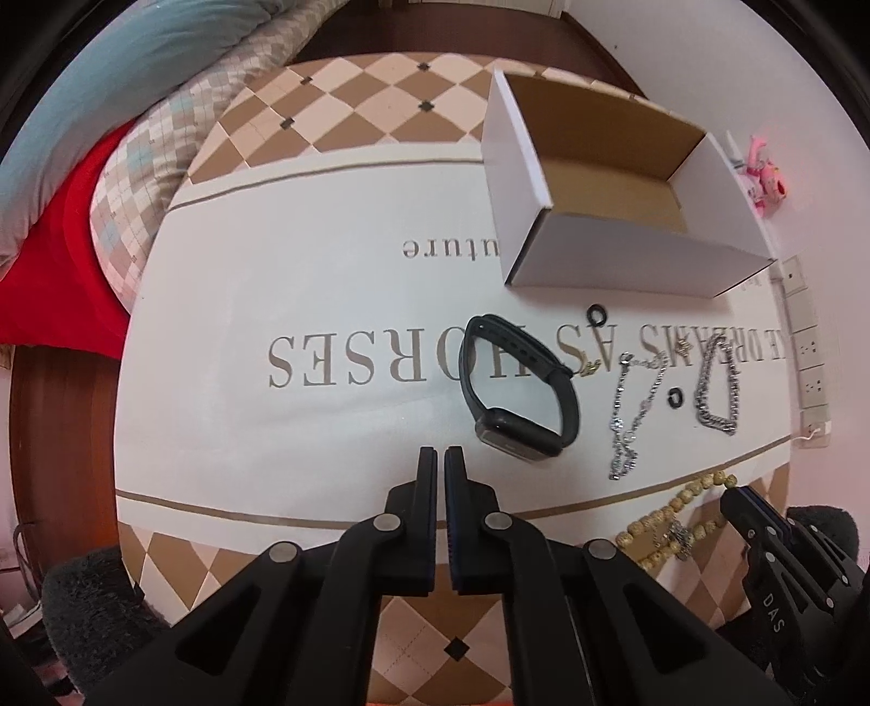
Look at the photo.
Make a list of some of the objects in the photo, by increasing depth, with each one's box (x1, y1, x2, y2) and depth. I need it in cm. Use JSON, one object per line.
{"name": "black smart watch", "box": [459, 314, 580, 461], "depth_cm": 13.3}
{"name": "wooden bead bracelet", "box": [616, 470, 738, 572], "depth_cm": 15.8}
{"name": "silver chain bracelet", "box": [609, 352, 667, 480], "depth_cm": 16.5}
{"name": "black ring", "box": [668, 387, 684, 409], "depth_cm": 17.4}
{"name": "black ring", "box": [586, 304, 608, 327], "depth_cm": 18.2}
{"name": "white cardboard box", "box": [482, 71, 774, 298], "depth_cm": 20.1}

